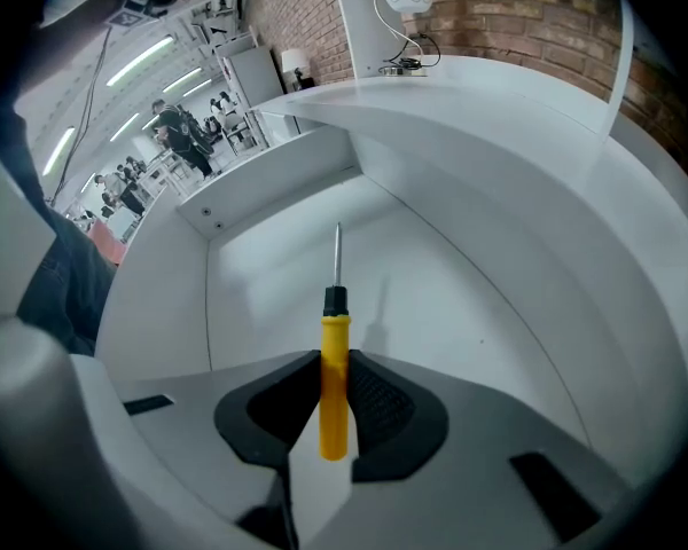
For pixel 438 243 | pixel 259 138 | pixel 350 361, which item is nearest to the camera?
pixel 350 361

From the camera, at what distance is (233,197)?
0.748 ft

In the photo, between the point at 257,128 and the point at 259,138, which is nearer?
the point at 257,128

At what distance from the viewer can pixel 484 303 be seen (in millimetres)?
136

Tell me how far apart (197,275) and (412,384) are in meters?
0.272

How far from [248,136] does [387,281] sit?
4.312m

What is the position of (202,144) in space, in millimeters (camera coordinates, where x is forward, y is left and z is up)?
(1889, 2302, 2103)

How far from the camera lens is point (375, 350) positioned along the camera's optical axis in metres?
0.138

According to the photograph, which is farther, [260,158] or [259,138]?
[259,138]

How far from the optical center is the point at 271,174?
0.232m

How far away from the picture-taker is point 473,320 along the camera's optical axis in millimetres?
132

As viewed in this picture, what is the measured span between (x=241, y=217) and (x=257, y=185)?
6.2 cm

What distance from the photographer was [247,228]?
247 mm

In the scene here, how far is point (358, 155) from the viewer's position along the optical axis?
0.796ft

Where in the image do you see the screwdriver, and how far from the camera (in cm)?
(334, 378), 10.3 cm

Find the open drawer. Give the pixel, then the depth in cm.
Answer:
(466, 322), 13.2 cm

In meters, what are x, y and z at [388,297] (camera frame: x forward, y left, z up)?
(0.158, -0.041, -0.021)

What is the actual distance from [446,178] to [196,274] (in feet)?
1.038

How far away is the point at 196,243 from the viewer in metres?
0.221
